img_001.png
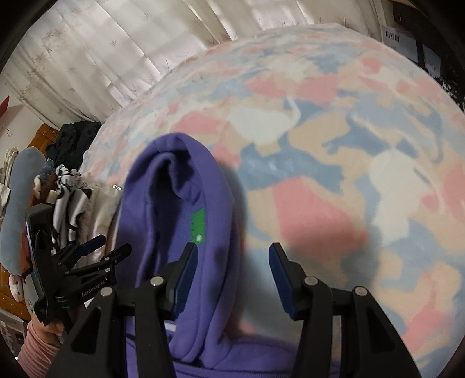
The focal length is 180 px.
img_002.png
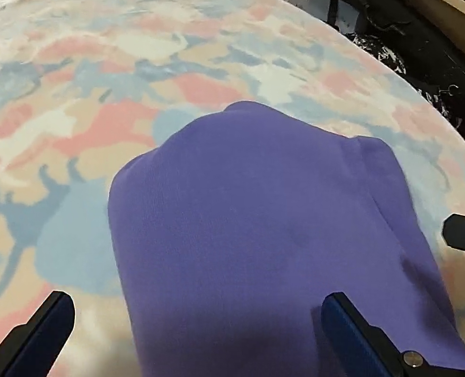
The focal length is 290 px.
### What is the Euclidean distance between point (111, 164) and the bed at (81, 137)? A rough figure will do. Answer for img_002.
roughly 2 inches

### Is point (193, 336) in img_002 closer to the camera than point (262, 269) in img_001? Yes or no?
yes

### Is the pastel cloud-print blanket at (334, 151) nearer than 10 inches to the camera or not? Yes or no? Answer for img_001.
yes

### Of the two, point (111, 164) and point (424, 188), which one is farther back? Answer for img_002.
point (424, 188)

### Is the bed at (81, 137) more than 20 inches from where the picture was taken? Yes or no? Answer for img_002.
no

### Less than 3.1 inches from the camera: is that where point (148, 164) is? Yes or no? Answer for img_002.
no

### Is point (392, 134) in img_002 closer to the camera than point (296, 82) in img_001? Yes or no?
no

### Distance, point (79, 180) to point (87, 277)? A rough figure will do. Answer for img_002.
roughly 4 inches

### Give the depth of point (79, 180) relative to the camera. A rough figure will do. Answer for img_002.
roughly 10 inches

